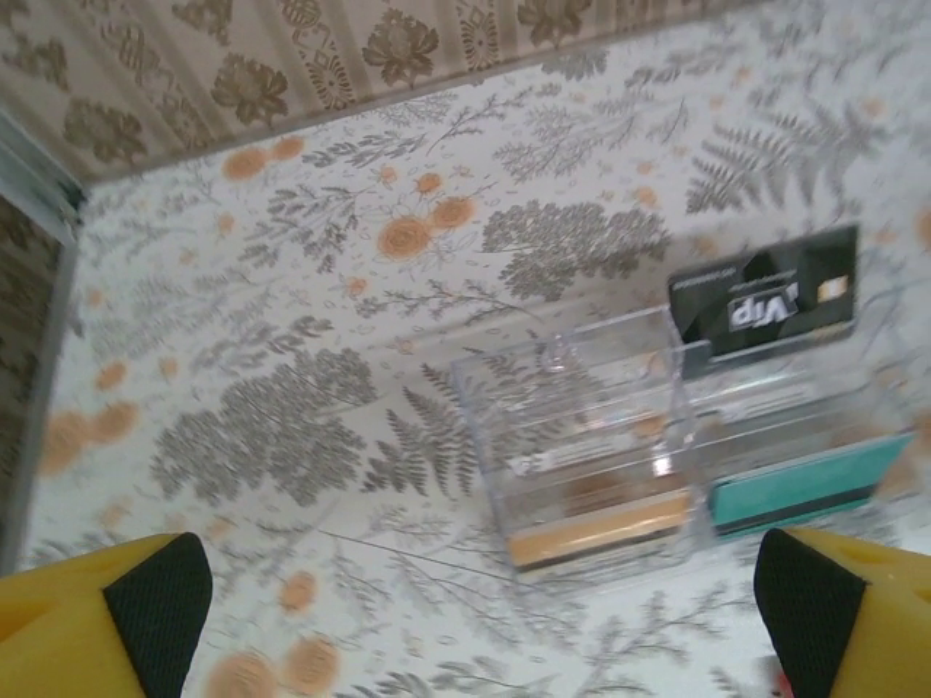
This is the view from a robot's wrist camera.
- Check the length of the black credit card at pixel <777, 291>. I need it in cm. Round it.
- around 8 cm
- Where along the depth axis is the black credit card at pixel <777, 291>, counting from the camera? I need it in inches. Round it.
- around 10 in
